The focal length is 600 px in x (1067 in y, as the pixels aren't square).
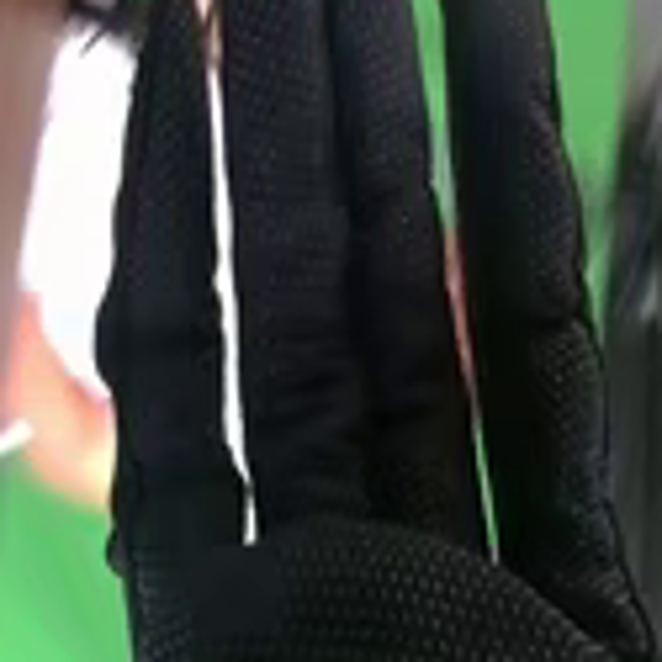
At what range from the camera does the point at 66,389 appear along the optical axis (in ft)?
2.315

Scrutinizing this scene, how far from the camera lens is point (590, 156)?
1.457 meters

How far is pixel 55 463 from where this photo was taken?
0.728m

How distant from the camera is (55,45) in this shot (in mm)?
441
